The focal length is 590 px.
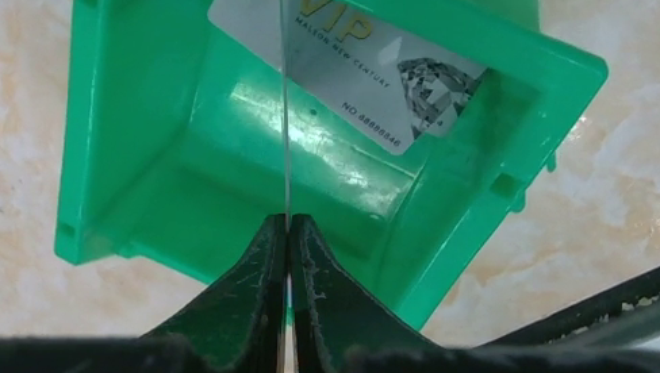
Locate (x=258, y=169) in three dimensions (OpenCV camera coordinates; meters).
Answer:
(-0.031, -0.008, 0.258)

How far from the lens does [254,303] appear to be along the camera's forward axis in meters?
0.09

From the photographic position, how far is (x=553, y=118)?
12.6cm

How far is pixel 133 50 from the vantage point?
0.16m

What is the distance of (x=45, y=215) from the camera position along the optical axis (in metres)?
0.32

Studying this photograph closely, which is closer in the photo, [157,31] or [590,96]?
[590,96]

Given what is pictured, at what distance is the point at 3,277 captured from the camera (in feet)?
1.22

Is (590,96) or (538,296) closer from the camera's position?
(590,96)

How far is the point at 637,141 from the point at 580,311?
0.09m

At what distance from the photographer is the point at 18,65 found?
26.2 centimetres

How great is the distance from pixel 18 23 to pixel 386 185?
0.18 meters

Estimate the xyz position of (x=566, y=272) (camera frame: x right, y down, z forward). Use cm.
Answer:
(9.8, 3.5, 24.9)

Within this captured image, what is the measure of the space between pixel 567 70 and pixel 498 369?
0.329 feet

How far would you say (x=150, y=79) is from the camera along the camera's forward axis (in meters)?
0.19

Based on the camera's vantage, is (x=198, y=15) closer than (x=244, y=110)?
Yes

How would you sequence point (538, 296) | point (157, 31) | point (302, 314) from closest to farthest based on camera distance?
1. point (302, 314)
2. point (157, 31)
3. point (538, 296)

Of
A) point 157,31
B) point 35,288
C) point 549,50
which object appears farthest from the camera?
point 35,288

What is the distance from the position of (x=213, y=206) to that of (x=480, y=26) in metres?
0.17

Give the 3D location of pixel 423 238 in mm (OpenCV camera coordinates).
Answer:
(28, 15, 179)

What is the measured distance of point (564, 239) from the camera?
240mm

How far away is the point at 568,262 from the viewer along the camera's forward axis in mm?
247

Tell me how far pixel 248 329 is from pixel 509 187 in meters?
0.08
